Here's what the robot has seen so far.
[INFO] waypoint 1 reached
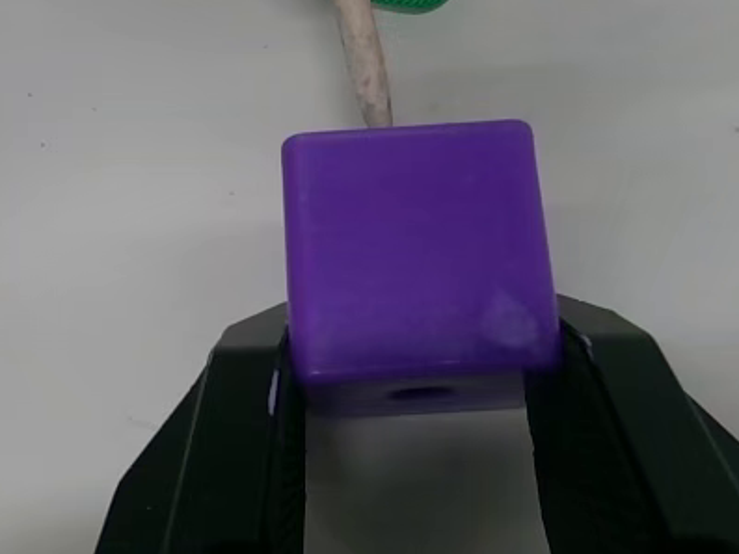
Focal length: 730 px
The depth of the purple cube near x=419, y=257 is 79mm.
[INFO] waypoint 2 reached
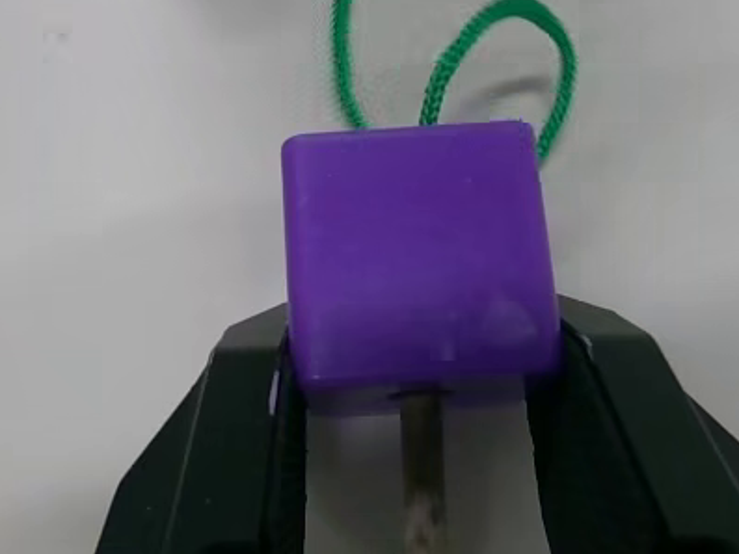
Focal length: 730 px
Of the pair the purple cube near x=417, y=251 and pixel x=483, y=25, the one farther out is pixel x=483, y=25.
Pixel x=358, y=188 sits 81mm from the camera.
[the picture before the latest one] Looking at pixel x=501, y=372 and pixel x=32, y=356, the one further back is pixel x=32, y=356.
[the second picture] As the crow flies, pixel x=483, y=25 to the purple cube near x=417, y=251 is 50mm.
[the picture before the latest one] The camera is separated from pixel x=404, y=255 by 79mm.
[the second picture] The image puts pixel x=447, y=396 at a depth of 84mm.
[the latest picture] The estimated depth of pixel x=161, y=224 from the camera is 105mm.
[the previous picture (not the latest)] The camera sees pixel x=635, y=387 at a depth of 69mm.
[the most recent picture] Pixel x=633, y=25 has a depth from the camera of 113mm.
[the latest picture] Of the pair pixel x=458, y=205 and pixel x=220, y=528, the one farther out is pixel x=458, y=205.
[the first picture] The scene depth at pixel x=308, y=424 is 94mm.
